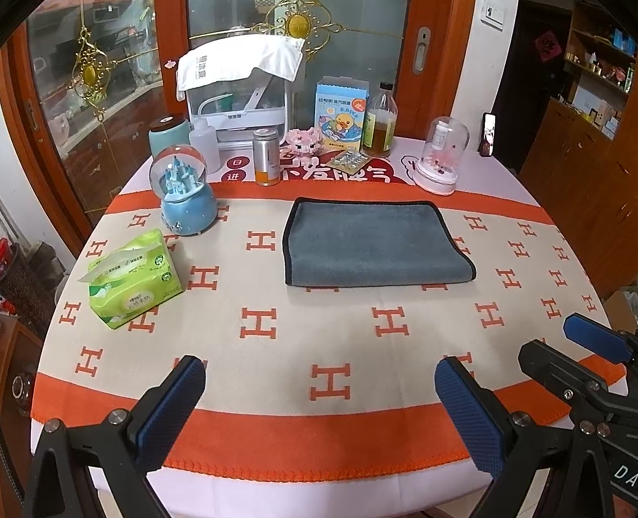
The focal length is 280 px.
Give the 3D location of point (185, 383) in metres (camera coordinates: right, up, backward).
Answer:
(-0.050, -0.046, -0.087)

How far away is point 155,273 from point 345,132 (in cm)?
54.4

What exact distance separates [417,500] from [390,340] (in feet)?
0.682

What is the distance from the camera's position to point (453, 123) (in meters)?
0.475

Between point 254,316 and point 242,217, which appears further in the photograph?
point 242,217

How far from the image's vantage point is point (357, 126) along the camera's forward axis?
62.0cm

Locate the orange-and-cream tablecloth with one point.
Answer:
[319,331]

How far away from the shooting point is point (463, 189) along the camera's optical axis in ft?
1.966

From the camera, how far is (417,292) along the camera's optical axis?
38.5 centimetres

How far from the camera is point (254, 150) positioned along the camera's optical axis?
19.51 inches

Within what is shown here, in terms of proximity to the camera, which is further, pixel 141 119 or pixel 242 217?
pixel 141 119

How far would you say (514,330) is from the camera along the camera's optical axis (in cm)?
34.6

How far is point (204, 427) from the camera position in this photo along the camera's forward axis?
0.244 metres

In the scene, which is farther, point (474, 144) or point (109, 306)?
point (474, 144)

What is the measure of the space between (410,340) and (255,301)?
8.41 inches

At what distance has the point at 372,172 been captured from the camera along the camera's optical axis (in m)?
0.606

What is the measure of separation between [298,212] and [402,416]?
35.4cm

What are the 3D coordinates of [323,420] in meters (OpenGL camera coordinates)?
(0.005, -0.175, -0.263)
